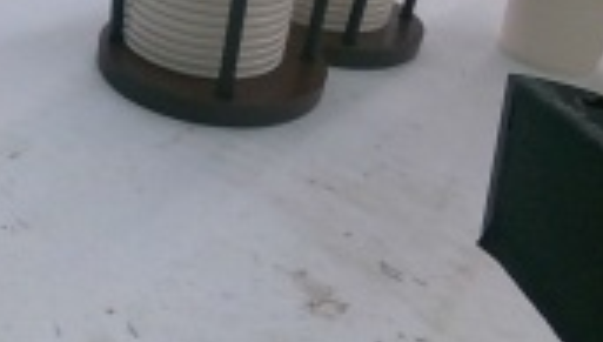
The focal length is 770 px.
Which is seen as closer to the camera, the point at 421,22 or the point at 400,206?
the point at 400,206

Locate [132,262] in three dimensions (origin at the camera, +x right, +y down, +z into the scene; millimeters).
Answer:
(-53, 29, 238)

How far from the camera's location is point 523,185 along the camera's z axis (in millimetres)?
110

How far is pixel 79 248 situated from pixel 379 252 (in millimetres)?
102

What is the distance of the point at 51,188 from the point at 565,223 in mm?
199

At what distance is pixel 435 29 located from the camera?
1.566 feet

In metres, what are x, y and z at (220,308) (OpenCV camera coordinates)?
(-0.025, 0.041, 0.231)

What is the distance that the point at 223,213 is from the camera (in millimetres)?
271

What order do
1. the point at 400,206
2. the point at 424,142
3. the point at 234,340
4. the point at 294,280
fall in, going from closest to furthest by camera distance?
the point at 234,340 → the point at 294,280 → the point at 400,206 → the point at 424,142

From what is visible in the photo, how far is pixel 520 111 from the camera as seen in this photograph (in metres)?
0.112

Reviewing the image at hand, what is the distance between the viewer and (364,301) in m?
0.250

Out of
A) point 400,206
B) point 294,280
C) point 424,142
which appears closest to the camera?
point 294,280

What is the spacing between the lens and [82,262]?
23.2 cm

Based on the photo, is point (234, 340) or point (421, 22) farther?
point (421, 22)

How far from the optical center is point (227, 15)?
311 mm

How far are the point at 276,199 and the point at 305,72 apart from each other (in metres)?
0.090

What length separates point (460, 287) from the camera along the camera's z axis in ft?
0.877

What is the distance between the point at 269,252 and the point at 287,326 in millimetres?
34

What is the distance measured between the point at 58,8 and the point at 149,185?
16.2 cm

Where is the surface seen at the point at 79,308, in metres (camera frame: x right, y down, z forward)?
(-0.064, 0.040, 0.216)

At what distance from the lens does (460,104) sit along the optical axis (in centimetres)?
39.2

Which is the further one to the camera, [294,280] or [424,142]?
[424,142]

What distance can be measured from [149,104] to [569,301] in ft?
0.793
